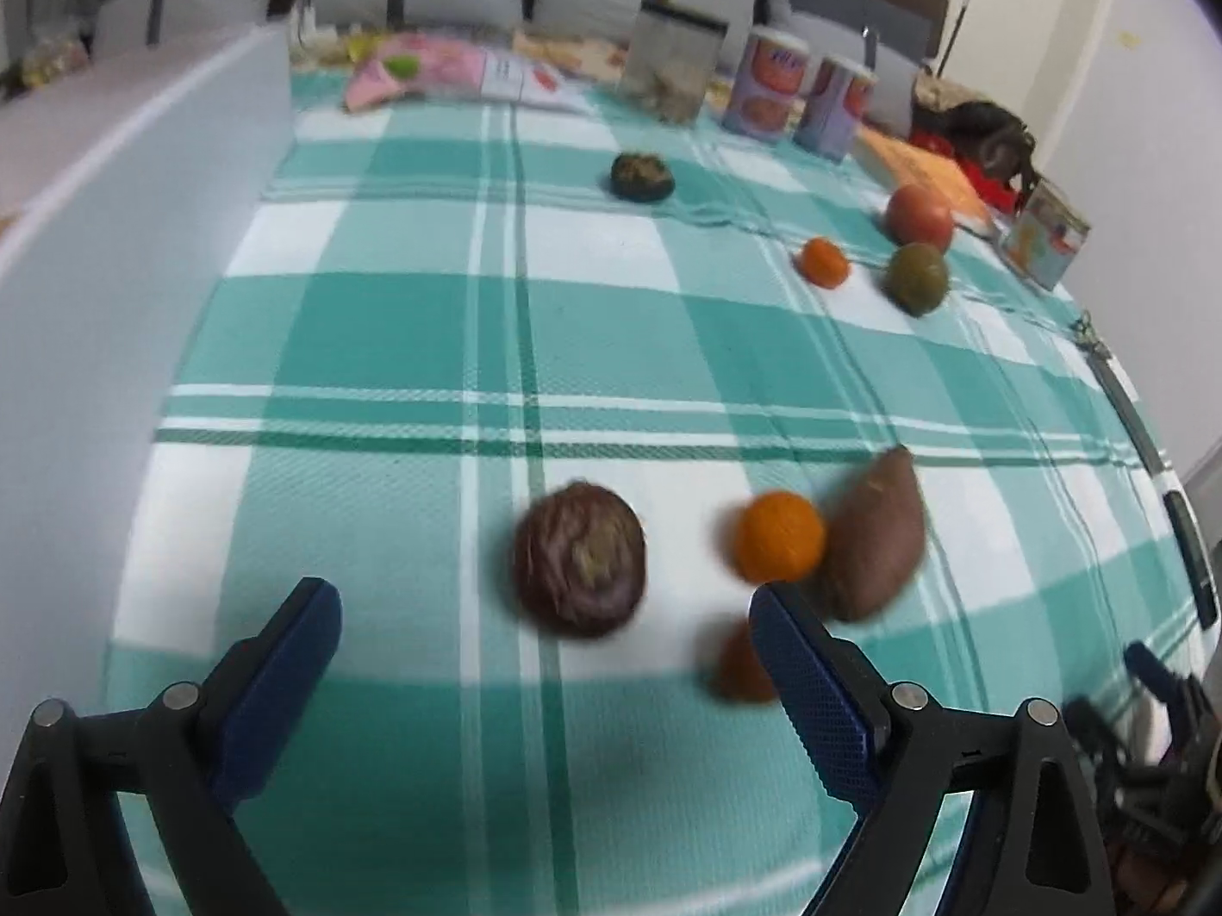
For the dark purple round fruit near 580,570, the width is 3.7 centimetres.
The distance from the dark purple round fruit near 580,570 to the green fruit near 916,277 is 30.1 centimetres.
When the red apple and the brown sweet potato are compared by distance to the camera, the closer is the brown sweet potato.
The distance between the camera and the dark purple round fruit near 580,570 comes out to 13.6 centimetres.
